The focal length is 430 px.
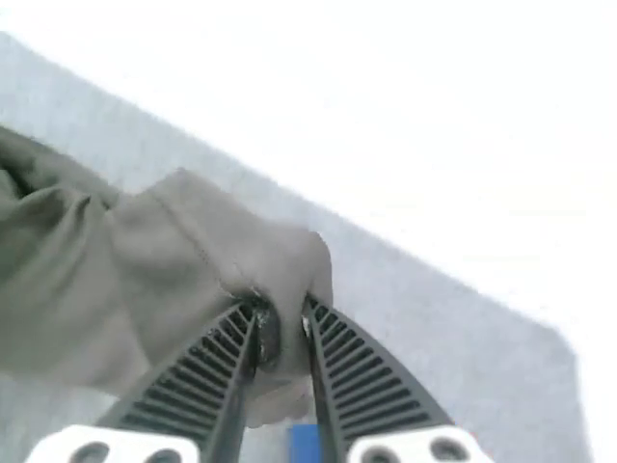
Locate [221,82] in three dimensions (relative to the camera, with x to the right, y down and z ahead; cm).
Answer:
(-10.6, -16.3, 47.5)

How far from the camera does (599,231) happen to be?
0.520 m

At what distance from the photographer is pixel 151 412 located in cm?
8.3

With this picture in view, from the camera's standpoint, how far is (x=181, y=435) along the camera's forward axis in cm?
7.9

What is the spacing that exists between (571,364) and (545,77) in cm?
41.9

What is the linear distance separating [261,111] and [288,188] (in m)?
0.102

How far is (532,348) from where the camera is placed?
1.959 ft

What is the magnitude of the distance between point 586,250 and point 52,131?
0.624 metres

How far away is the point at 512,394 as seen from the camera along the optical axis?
0.534 m

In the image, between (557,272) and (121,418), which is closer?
(121,418)

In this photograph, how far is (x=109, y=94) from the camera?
49.6 centimetres

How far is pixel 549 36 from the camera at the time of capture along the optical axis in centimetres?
38.3

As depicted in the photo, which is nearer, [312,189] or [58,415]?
[58,415]

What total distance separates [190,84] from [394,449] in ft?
1.582

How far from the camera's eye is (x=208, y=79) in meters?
0.476

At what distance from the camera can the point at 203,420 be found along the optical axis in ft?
0.271

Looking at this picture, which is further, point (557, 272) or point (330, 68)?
point (557, 272)

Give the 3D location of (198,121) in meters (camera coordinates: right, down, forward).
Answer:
(-0.142, -0.131, 0.514)

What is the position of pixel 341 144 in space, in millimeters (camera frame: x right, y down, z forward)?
(27, -102, 504)

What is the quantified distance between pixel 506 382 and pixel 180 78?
20.73 inches

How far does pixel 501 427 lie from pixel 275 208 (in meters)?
0.362

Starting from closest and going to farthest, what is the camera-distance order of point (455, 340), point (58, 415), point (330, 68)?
point (58, 415) < point (330, 68) < point (455, 340)

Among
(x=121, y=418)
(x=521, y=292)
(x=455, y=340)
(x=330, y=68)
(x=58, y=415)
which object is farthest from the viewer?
(x=521, y=292)
